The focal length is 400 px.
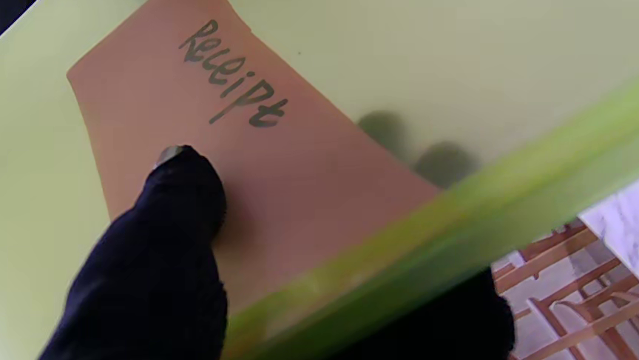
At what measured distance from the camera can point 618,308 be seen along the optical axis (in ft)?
1.81

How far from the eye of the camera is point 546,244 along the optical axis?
599 mm

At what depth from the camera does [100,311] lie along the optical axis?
59 millimetres

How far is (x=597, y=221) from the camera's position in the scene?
1.365 feet

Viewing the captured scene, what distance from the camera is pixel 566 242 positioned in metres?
0.59

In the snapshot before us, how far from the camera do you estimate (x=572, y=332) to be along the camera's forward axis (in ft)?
1.84

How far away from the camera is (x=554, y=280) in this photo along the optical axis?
585 mm

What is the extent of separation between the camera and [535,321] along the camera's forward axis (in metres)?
0.58

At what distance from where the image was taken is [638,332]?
0.54m
